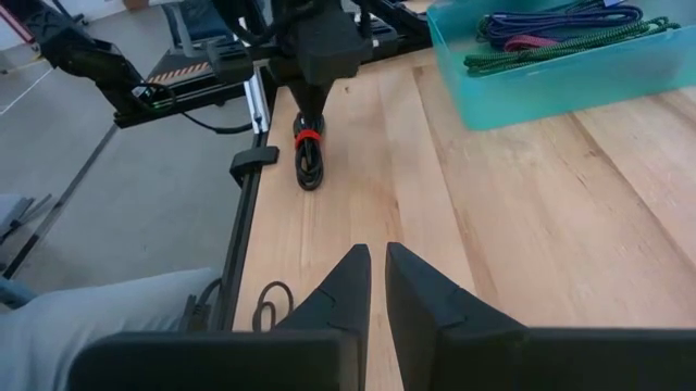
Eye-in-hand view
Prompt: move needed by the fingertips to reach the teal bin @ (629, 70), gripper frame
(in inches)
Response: 9.5 in to the right, then 2.1 in up, then 9.4 in forward.

